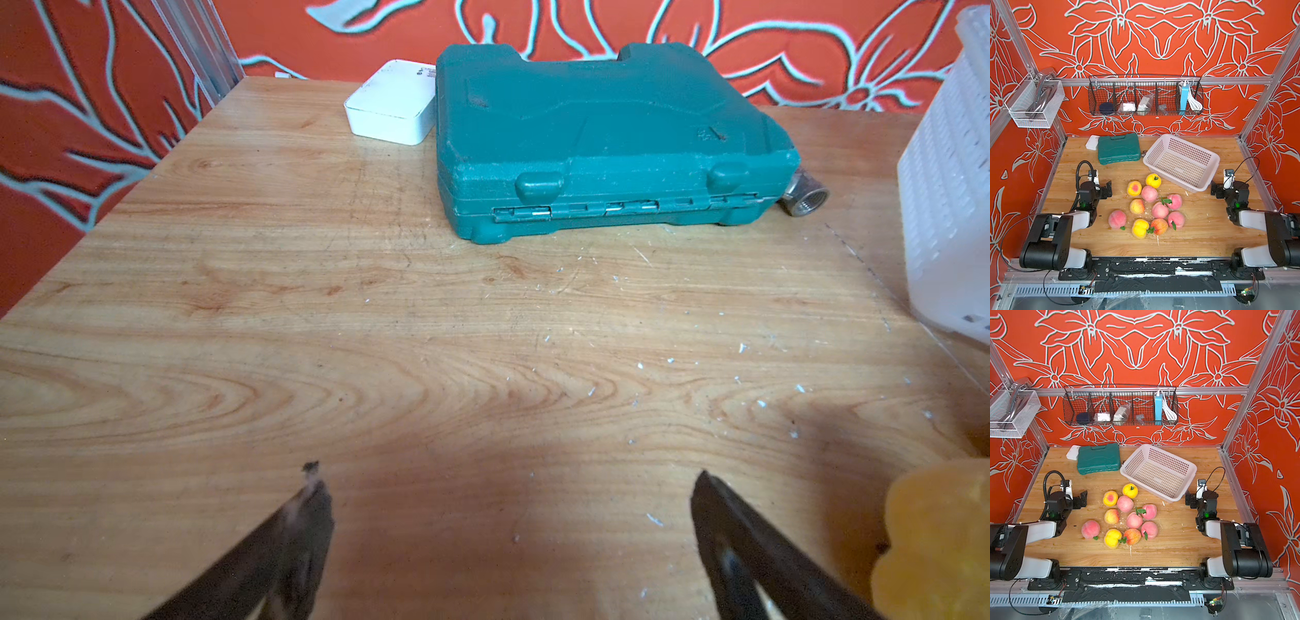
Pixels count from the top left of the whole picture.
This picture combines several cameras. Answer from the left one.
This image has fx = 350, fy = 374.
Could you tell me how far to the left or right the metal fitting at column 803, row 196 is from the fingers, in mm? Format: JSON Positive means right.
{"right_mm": 226}
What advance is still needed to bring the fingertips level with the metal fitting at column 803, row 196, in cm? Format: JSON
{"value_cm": 20.1}
